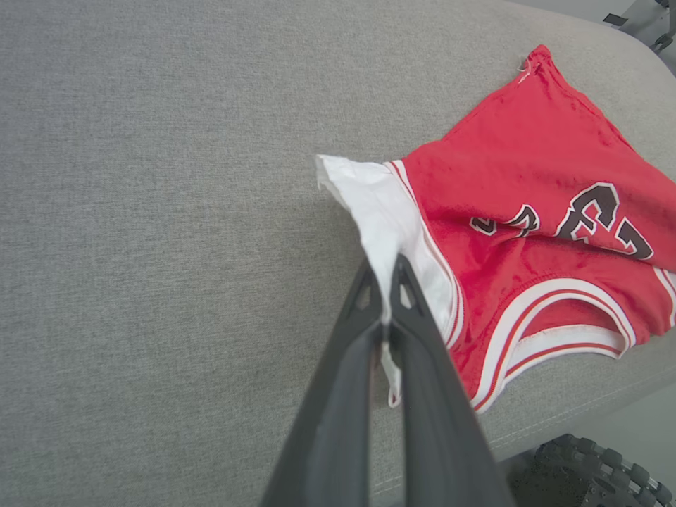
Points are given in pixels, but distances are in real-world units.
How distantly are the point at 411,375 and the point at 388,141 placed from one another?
0.228m

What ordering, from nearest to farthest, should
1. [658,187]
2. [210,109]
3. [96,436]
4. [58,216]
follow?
[96,436] < [58,216] < [210,109] < [658,187]

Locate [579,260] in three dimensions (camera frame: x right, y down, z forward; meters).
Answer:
(0.199, 0.006, 0.263)

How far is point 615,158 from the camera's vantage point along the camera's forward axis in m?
0.293

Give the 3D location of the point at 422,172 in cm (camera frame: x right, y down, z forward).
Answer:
(5.9, -5.7, 23.3)

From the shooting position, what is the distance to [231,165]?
0.229 meters

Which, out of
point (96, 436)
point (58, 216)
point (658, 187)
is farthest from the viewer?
point (658, 187)

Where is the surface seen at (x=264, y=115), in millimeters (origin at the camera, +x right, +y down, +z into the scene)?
(-52, -99, 247)

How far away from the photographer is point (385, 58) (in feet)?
0.983

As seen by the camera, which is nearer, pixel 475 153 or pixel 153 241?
pixel 153 241

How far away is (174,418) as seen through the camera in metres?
0.186

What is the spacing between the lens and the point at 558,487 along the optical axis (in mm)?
421

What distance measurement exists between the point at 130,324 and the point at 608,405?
0.342 metres

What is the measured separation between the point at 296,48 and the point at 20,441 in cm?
30.3

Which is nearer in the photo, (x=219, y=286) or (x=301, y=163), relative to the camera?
(x=219, y=286)

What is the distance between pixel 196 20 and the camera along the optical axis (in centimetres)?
26.7

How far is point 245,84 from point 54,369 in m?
0.209

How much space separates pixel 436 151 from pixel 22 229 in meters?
0.252

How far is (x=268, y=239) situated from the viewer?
0.220 m

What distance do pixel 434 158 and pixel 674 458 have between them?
0.796 m

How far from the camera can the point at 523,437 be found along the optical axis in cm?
23.0

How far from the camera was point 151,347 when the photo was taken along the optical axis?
191 mm
